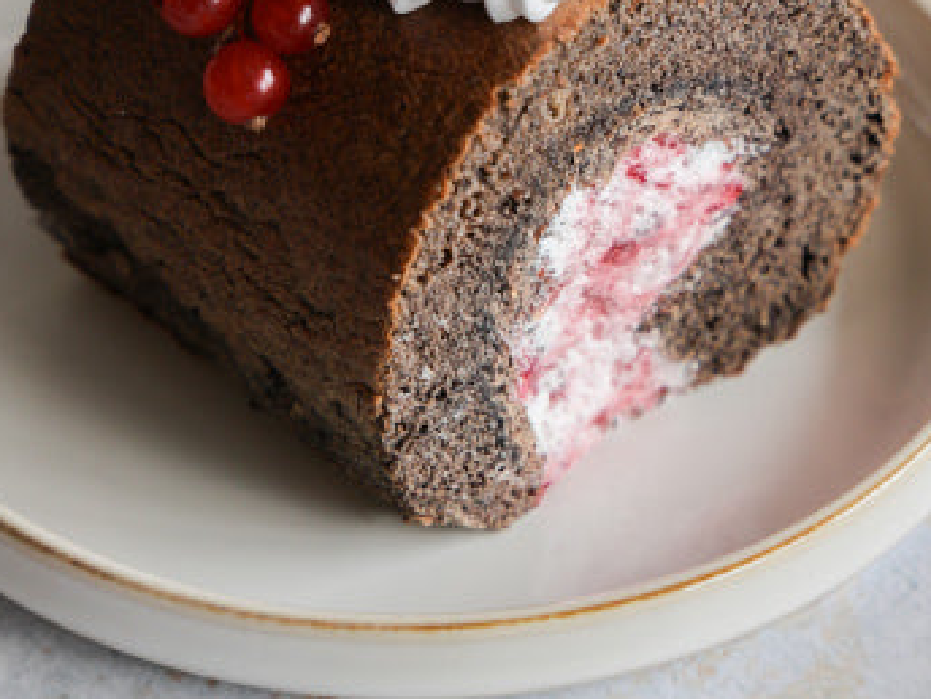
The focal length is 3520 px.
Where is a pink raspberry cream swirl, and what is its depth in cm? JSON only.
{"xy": [615, 291], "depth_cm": 47.0}
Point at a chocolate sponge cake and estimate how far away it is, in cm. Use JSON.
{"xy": [461, 185], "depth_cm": 43.5}
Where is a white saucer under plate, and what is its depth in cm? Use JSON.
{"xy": [266, 516], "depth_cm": 47.0}
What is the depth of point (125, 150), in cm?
47.2
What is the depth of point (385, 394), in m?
0.445
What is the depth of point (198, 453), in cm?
47.8
